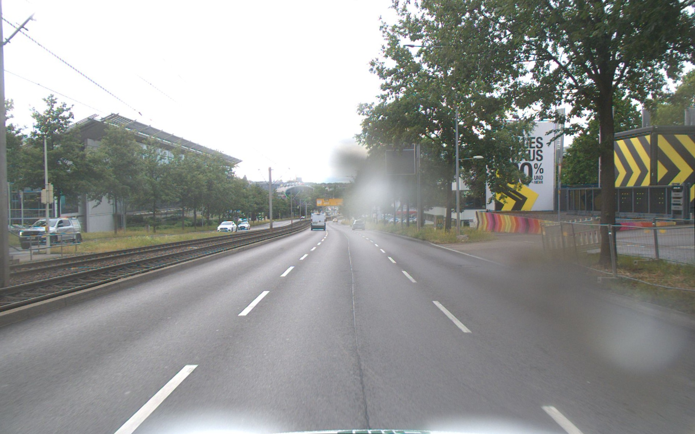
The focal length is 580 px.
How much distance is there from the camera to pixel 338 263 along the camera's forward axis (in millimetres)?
19149

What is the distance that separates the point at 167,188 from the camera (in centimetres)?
7727

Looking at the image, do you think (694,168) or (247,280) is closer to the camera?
(247,280)

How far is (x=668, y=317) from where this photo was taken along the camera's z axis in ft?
29.6

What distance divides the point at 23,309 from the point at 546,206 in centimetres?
4370

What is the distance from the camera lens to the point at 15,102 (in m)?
40.1

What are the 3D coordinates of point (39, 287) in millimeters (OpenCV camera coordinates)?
(-7268, 1645, 13565)

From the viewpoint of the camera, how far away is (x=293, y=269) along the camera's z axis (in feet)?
55.6

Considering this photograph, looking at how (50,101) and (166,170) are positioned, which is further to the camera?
(166,170)

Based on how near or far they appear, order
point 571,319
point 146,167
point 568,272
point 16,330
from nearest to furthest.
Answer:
point 16,330 < point 571,319 < point 568,272 < point 146,167

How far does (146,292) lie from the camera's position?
11636 millimetres

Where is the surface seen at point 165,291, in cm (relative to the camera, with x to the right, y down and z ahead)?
(-377, 149, 1172)

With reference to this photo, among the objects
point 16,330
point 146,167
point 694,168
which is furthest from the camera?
point 146,167

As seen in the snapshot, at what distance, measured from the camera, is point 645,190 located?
3593cm

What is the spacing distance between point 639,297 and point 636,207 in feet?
98.1

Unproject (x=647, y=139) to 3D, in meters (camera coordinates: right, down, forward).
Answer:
(21.10, -5.07, 41.92)

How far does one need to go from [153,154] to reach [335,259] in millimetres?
60661

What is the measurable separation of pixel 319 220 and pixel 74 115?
35.8m

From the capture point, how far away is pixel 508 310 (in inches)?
385

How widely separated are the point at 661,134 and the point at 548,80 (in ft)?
99.1

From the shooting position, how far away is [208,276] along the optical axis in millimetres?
14682

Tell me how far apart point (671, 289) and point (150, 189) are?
194 feet

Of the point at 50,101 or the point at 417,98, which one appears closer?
the point at 417,98
